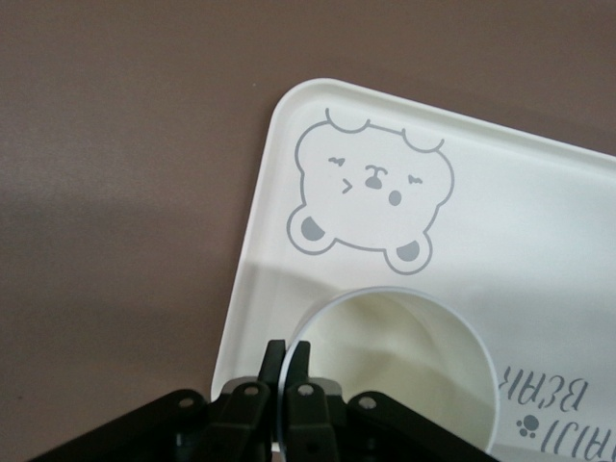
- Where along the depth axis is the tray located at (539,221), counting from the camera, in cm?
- 24.6 centimetres
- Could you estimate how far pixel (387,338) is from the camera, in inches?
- 8.0 inches
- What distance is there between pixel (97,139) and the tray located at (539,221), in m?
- 0.283 metres
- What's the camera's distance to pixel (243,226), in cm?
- 22.7 centimetres
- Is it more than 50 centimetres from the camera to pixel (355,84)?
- no
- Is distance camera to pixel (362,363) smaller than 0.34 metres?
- yes
